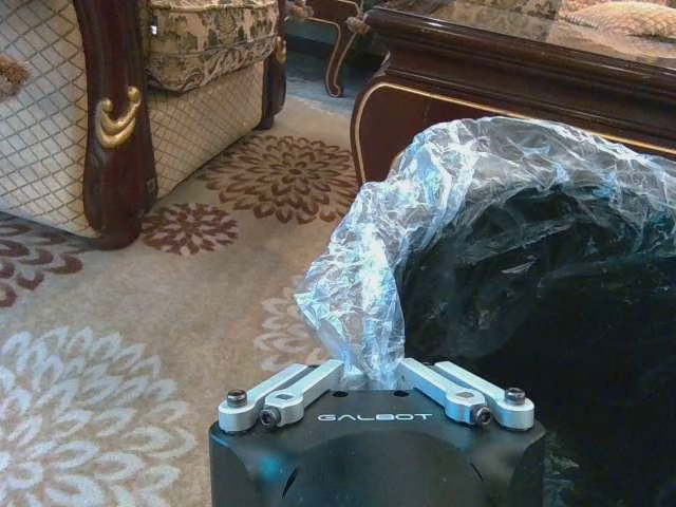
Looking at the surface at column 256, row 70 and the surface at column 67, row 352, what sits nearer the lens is the surface at column 67, row 352.
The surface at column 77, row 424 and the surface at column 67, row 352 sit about 5.4 inches from each other.
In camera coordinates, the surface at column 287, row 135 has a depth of 60.0 inches.
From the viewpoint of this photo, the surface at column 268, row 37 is 44.3 inches away.
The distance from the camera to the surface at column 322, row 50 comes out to 102.3 inches.
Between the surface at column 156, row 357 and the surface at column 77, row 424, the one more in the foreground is the surface at column 77, row 424.
